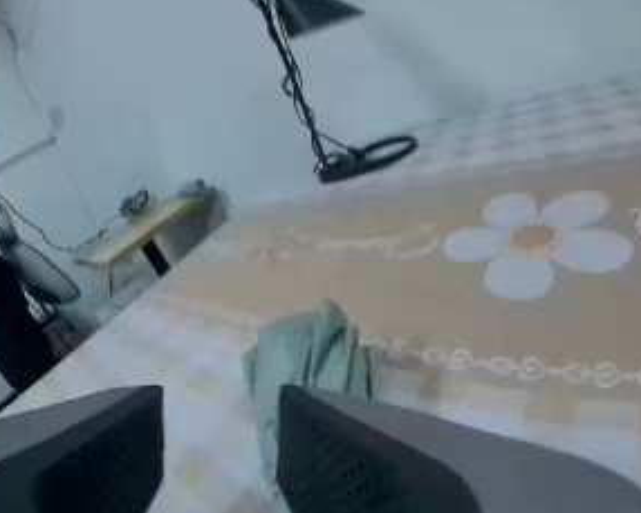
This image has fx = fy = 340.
Q: In this picture, how far from the camera is the umbrella at [310, 355]?
A: 22 cm
B: 43 cm
A: A
Q: What's the distance from my viewpoint to the spot at pixel [79, 108]?
A: 73 cm
B: 336 cm
C: 156 cm
D: 34 cm
A: C
Q: 40 cm: is the spot at pixel [265, 267] farther than that from the camera?
A: No
B: Yes
A: B
Q: Depth reading at the spot at pixel [21, 59]?
A: 85 cm
B: 156 cm
A: B
